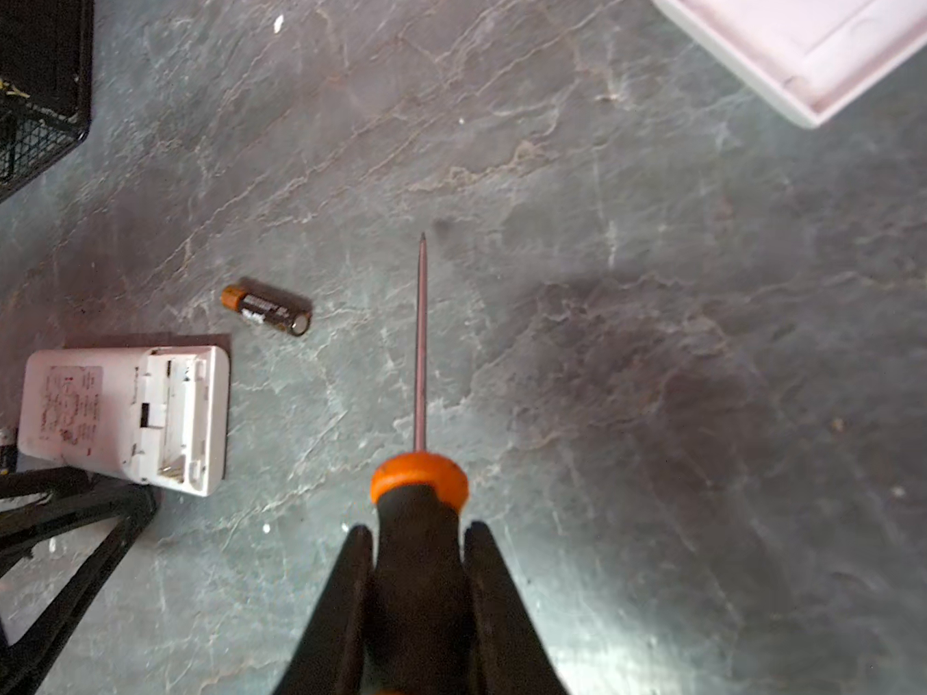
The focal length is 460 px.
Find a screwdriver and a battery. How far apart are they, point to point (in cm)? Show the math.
Screwdriver: at (420, 612), depth ≈ 6.9 cm
Battery: at (261, 309), depth ≈ 17.9 cm
Difference across the image ≈ 7.0 cm
Depth difference = 17.9 - 6.9 = 11.0 cm
Straight-line distance = √(difference across the image² + depth difference²) = √(7.0² + 11.0²) = 13.0 cm
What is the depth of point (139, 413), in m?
0.20
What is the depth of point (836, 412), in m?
0.10
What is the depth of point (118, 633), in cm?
21.6
